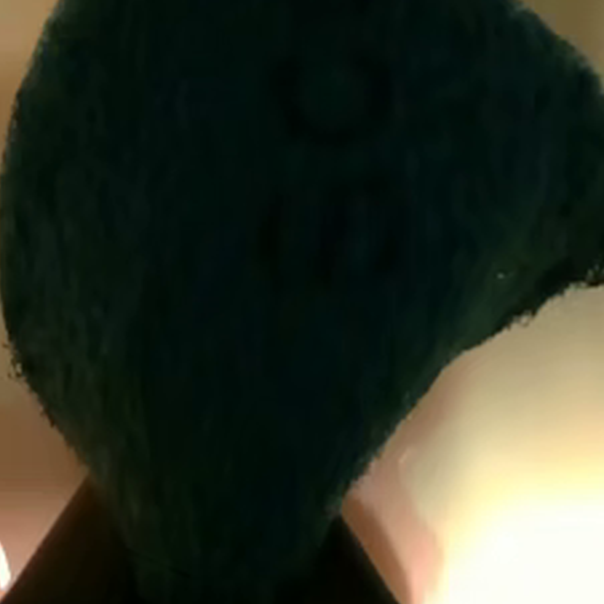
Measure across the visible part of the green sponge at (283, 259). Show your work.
Real span ~ 4.2 cm
Opposite edges: (57, 12), (414, 402)
Apparent span = sqrt((414 - 57)**2 + (402 - 12)**2) = 529 px
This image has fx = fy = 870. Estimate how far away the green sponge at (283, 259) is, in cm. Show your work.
Distance from the camera = focal length * real span / apparent span = 870 * 4.2 / 529 = 6.9 cm
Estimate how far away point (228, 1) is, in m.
0.066
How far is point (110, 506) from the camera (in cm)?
7.1
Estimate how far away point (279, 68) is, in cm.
6.6
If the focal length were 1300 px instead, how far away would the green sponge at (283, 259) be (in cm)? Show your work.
Distance from the camera = focal length * real span / apparent span = 1300 * 4.2 / 529 = 10.3 cm
